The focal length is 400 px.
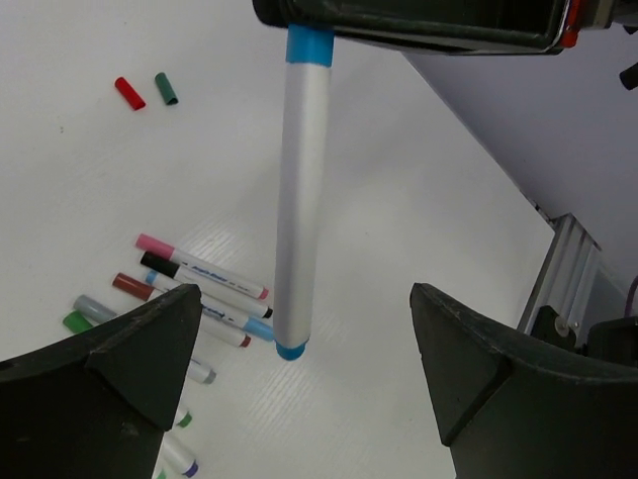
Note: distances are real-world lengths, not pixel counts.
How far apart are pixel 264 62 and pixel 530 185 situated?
480mm

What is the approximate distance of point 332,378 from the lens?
378mm

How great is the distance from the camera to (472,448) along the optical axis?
9.0 cm

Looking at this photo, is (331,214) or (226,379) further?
(331,214)

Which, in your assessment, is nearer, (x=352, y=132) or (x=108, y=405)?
(x=108, y=405)

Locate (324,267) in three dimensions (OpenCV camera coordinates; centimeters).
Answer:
(0.5, 2.9, 41.3)

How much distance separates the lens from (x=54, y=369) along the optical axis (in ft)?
0.23

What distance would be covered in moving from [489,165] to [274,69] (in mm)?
359

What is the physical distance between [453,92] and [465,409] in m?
0.64

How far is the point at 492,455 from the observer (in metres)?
0.08

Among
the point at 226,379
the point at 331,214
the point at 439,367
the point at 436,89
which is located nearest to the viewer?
the point at 439,367

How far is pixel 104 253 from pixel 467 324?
0.31 m

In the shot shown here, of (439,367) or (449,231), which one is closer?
(439,367)

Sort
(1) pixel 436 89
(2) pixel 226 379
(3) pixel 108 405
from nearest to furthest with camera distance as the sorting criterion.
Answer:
1. (3) pixel 108 405
2. (2) pixel 226 379
3. (1) pixel 436 89

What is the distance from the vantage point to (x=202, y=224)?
1.205 ft

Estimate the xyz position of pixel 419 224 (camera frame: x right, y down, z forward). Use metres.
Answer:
(0.126, -0.018, 0.497)

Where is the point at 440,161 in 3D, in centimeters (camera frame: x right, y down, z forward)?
(17.1, -11.0, 55.8)

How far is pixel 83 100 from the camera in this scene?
0.35 m

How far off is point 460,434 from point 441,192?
18.55 inches

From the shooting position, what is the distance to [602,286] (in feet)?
2.10

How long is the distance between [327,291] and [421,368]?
0.14 meters

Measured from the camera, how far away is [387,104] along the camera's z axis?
0.54 m

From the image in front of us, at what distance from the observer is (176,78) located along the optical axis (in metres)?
0.40
